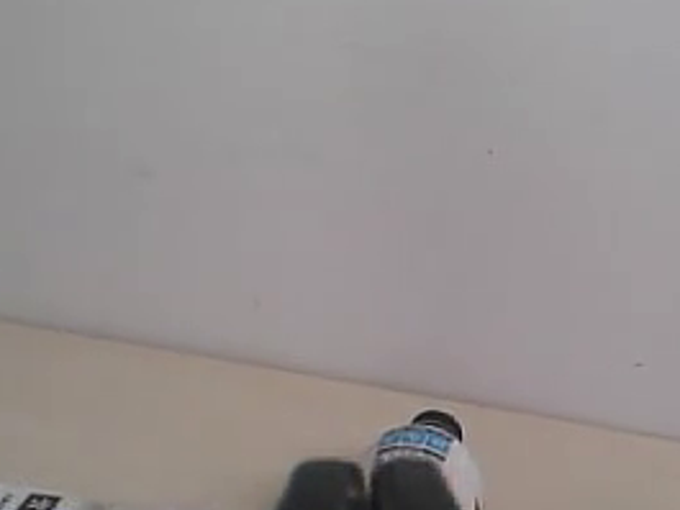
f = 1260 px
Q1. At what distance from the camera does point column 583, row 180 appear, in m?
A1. 0.722 m

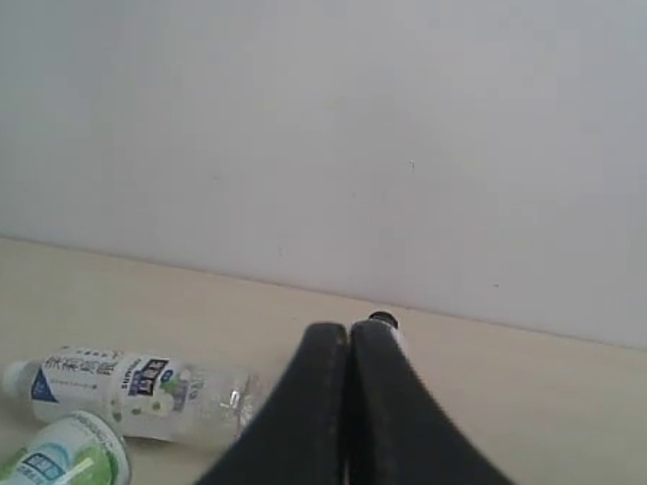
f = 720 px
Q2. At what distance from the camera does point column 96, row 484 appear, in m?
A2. 0.490 m

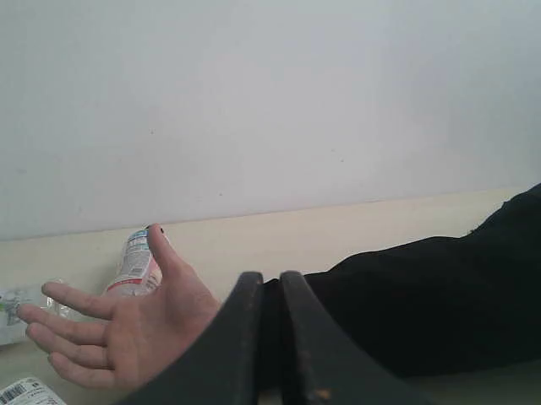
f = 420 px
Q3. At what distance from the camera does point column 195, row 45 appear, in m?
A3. 0.625 m

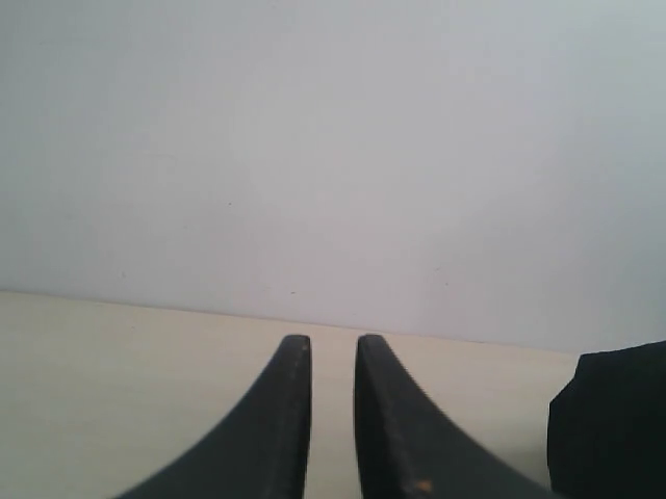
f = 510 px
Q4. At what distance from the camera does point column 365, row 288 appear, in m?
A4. 0.713 m

